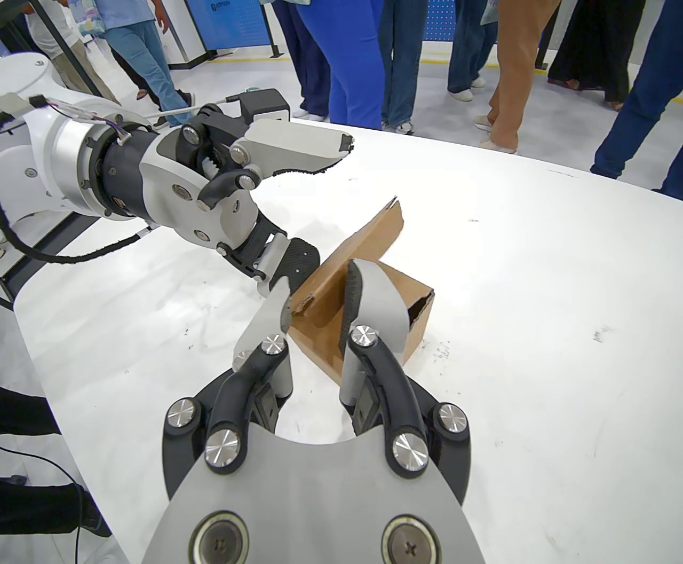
[request] 180 centimeters — is pixel (508, 116) closer than that to the camera? Yes or no?
[reply] Yes.
[request] So how far away from us is pixel (203, 65) in this picture? Measure in cm. Round it.
[reply] 334 centimeters.
[request] Check whether the distance from the camera to pixel (462, 380) is below 46 centimeters. Yes or no?
[reply] Yes.
[request] Can you estimate how far pixel (508, 116) is from pixel (474, 339)? Measure in cm. Round it.
[reply] 138 centimeters.
[request] Find the distance between pixel (174, 46) and the camera. Measure in cm. Round it.
[reply] 313 centimeters.
[request] Give the range difference of pixel (401, 43) relative to pixel (474, 339). Measure in cm. Round it.
[reply] 87 centimeters.
[request] What's the depth of pixel (179, 477) in this frame? Measure in cm. Round it.
[reply] 6 centimeters.
[request] Between pixel (174, 46) and pixel (462, 380), what's the distance? Measure in cm. Round it.
[reply] 472 centimeters.
